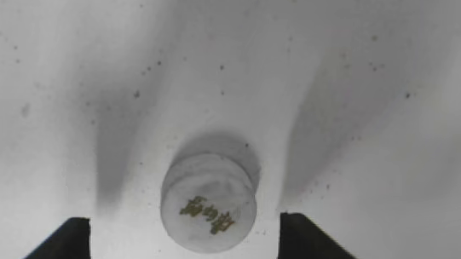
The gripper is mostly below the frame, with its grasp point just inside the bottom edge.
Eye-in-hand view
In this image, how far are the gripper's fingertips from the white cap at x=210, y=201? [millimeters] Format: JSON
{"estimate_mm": 15}
